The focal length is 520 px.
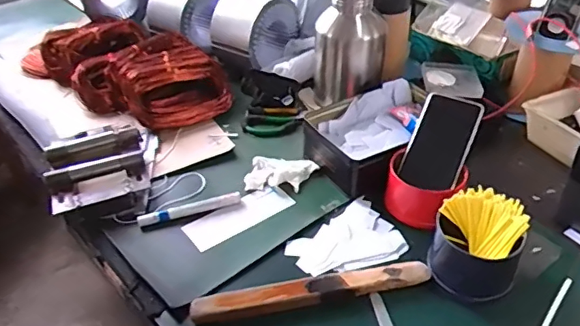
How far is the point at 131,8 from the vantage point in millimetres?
1304

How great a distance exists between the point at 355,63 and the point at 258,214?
0.32 m

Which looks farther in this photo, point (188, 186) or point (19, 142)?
point (19, 142)

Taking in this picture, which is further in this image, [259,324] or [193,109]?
[193,109]

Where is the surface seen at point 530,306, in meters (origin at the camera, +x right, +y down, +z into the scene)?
(0.283, 0.168, 0.616)

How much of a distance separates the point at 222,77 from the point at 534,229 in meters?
0.57

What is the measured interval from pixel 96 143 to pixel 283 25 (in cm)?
41.9

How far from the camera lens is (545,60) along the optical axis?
85.3cm

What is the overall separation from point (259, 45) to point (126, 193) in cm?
38.9

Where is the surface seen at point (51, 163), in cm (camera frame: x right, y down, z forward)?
(-38.6, 0.0, 83.9)

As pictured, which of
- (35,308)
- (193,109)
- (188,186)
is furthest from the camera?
(35,308)

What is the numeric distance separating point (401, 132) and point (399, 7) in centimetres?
26.5

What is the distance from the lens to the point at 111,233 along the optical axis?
0.71m

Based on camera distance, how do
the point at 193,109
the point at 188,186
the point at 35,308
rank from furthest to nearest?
the point at 35,308 > the point at 193,109 > the point at 188,186

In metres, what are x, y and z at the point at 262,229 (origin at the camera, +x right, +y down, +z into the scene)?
(-0.037, 0.090, 0.710)

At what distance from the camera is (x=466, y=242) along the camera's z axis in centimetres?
61.3

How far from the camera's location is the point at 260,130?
0.90m

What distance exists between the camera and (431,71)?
944 millimetres

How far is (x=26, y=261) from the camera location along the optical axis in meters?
1.80

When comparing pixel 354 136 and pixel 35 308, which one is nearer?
pixel 354 136

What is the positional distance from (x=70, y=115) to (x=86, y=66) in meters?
0.11

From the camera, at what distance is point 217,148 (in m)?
0.86

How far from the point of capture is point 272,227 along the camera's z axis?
0.71 meters
